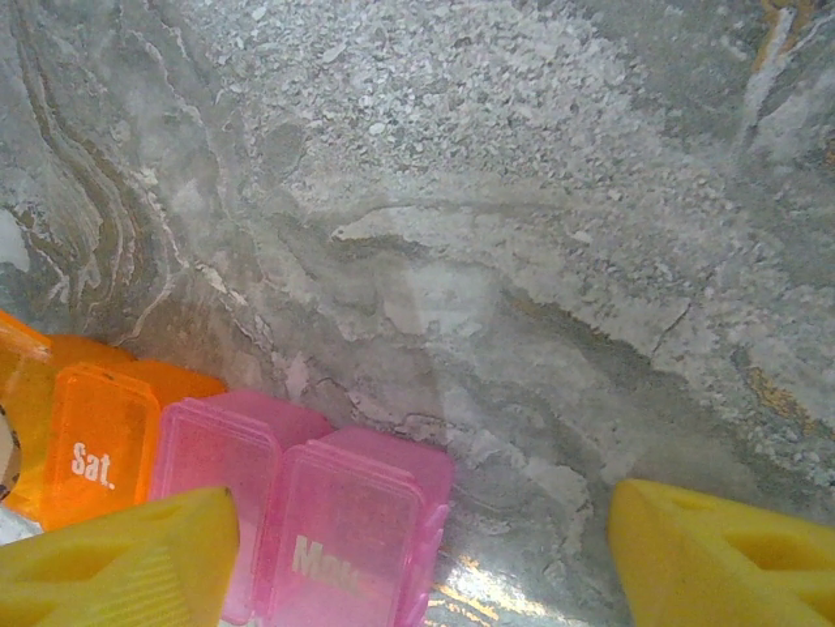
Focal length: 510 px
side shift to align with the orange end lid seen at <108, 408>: left: 2.6 inches
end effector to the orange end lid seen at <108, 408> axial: 0.7 inches
